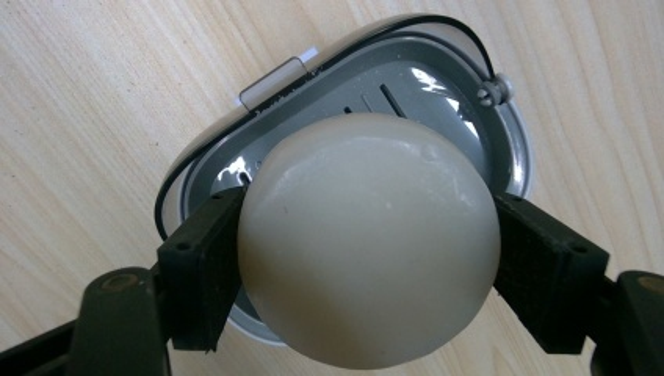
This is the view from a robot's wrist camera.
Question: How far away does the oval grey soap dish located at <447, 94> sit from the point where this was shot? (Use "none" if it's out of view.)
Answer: 140 millimeters.

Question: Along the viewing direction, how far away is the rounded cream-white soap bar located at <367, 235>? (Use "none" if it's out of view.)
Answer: 75 millimeters.

